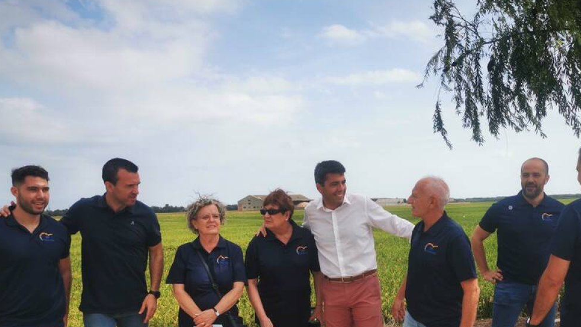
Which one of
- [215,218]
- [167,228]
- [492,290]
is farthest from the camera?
[167,228]

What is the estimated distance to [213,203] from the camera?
4739 millimetres

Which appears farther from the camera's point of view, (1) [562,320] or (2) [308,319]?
(2) [308,319]

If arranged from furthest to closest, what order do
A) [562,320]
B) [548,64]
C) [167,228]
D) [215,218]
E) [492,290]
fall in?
[167,228], [492,290], [548,64], [215,218], [562,320]

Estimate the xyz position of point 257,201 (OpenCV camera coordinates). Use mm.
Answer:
(-3377, 3950, 57621)

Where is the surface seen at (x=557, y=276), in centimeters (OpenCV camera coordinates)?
(162, 68, 330)

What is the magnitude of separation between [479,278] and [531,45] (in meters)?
6.50

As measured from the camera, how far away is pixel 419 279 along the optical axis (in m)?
4.00

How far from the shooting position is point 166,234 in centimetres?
2670

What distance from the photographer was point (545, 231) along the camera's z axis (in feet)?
16.8

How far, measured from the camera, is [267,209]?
15.7 feet

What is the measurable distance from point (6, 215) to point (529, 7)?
605cm

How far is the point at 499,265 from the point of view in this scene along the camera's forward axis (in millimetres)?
5355

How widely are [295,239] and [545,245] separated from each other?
7.72ft

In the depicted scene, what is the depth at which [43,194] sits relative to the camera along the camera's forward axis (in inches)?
176

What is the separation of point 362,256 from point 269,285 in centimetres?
88

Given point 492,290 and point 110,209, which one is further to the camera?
point 492,290

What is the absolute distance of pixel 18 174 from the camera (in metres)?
4.43

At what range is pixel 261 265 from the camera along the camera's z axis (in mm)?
4790

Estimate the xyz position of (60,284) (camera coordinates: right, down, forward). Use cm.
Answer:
(-184, 97, 454)

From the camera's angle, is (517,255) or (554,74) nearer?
(517,255)

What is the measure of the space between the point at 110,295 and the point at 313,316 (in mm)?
1782

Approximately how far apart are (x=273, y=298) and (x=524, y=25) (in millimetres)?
5240
